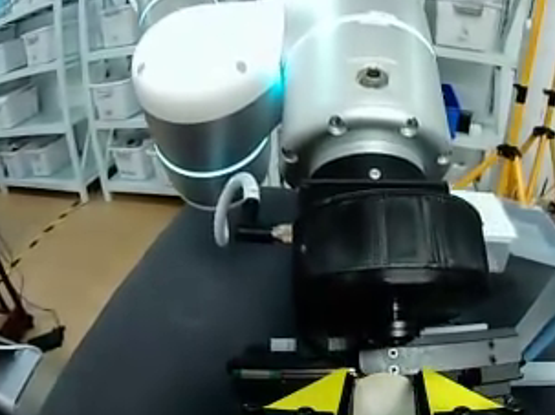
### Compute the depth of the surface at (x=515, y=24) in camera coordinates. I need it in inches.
approx. 62.0 inches

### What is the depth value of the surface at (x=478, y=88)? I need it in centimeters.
approx. 195.4 centimeters

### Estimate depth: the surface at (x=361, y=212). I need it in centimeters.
approx. 10.9 centimeters

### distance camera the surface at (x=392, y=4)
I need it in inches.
approx. 8.3 inches

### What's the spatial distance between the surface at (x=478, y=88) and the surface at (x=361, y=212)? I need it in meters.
approx. 2.270 meters

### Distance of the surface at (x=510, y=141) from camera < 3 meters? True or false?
true

